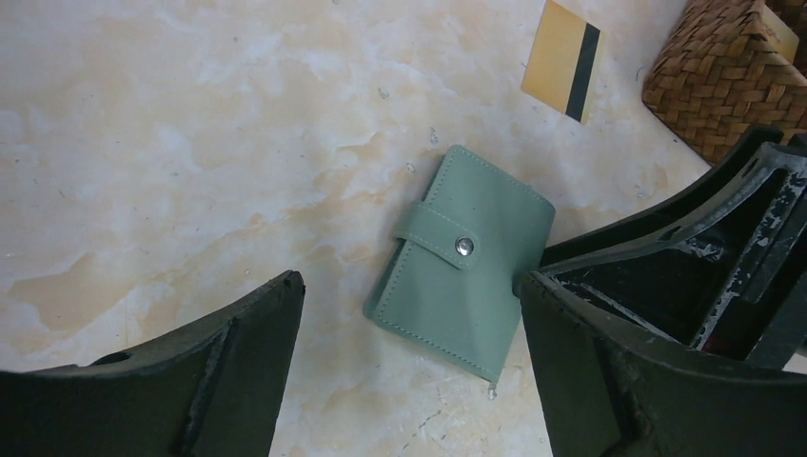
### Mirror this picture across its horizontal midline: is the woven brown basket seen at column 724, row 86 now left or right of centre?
right

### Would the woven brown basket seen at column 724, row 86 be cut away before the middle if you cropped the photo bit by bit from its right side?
yes

